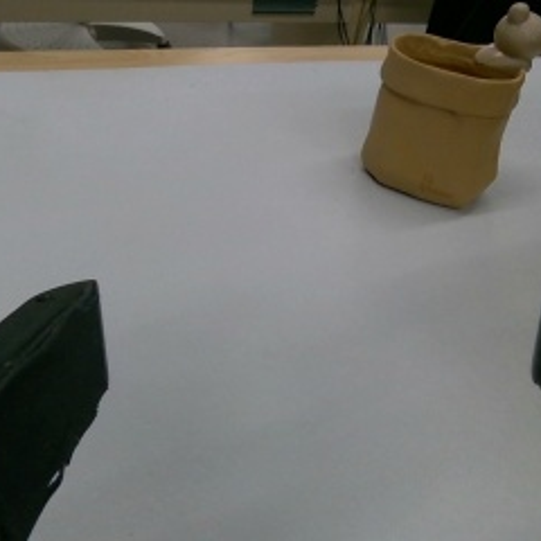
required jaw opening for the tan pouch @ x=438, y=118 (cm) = 7.2
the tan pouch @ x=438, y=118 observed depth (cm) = 26.4
